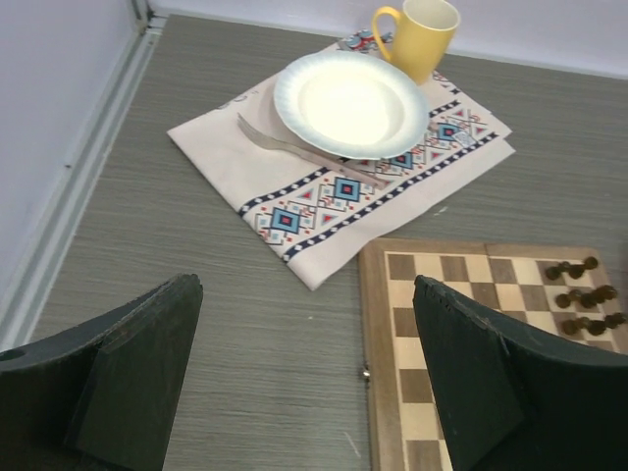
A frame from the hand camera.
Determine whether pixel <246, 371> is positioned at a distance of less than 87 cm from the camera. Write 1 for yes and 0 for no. 1
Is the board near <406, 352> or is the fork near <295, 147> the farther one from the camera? The fork is deeper.
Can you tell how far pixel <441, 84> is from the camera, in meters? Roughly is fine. Pixel <441, 84> sits about 0.60 m away.
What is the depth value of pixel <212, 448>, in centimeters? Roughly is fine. Depth: 34 cm.
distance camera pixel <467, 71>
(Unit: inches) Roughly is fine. Somewhere near 25 in.
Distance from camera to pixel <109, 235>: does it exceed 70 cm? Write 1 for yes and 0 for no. 0
